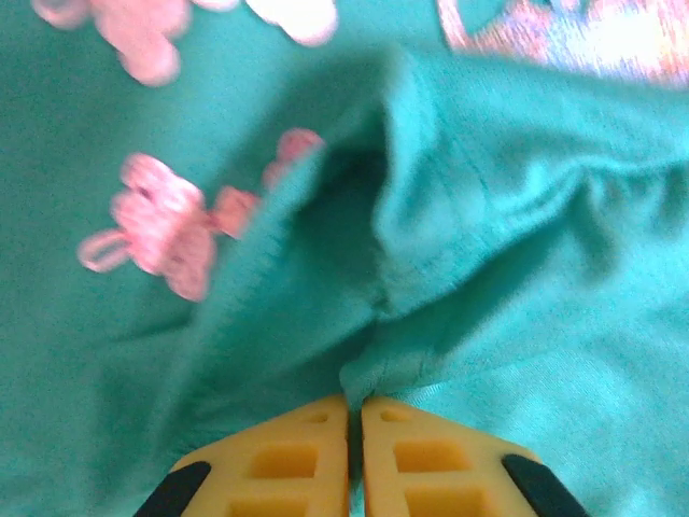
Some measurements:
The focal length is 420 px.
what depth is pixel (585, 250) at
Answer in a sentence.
The estimated depth of pixel (585, 250) from the camera is 0.076 m.
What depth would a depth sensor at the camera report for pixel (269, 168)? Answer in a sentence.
The camera's distance to pixel (269, 168) comes out to 0.087 m.
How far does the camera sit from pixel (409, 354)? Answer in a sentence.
Looking through the camera, pixel (409, 354) is about 0.083 m away.
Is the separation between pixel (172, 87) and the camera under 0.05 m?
No
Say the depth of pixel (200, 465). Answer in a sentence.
Along the camera's viewing axis, pixel (200, 465) is 0.063 m out.
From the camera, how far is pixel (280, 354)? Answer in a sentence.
From the viewpoint of this photo, pixel (280, 354) is 0.091 m away.
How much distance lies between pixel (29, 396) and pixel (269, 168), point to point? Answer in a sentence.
A string stretched from pixel (29, 396) to pixel (269, 168) would measure 0.085 m.
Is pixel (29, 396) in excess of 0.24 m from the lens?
No
